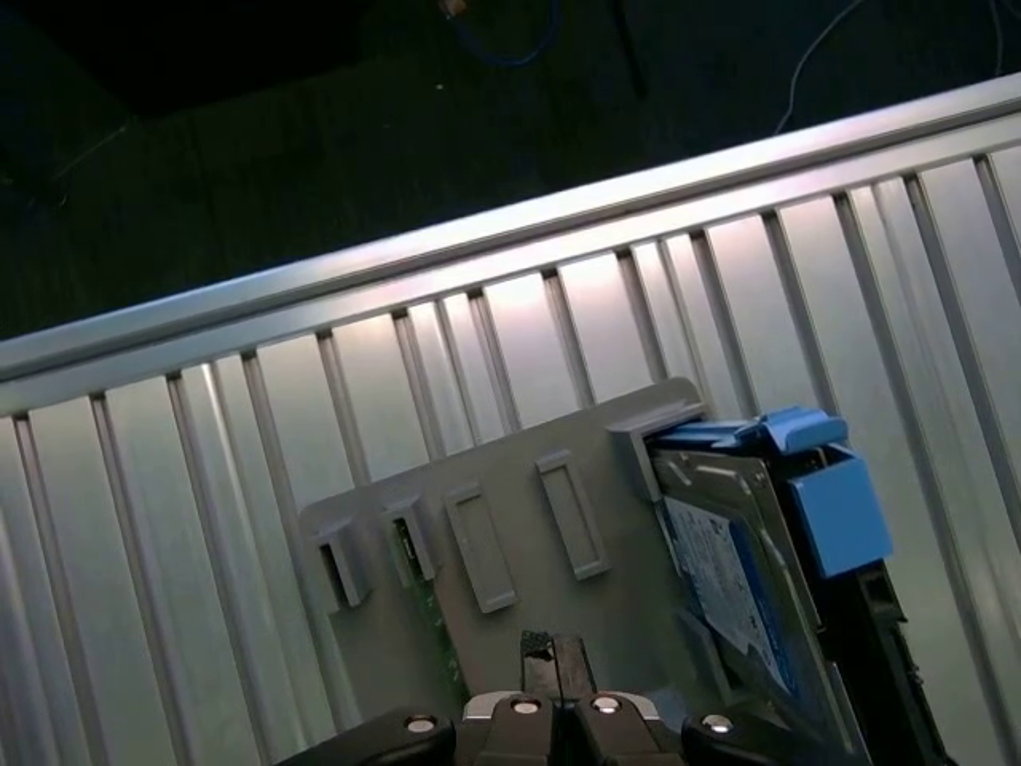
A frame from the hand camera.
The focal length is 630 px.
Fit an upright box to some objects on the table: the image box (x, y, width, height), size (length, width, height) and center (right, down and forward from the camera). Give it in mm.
- gray plastic holder: [319, 519, 54, 89], [36, 14, 29], [-77, 84, 297] mm

